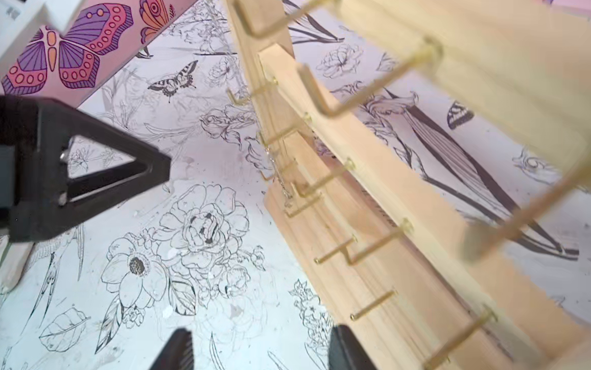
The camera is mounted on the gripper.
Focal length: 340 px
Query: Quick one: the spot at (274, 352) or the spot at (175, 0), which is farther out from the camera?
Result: spot at (175, 0)
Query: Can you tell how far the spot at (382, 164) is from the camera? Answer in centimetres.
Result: 16.8
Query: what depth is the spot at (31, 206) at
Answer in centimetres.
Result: 16.8
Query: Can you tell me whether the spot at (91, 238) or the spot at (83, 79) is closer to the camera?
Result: spot at (91, 238)
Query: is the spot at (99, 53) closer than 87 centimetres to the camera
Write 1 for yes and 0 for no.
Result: 1
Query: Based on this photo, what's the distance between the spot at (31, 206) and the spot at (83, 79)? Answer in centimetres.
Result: 56.8
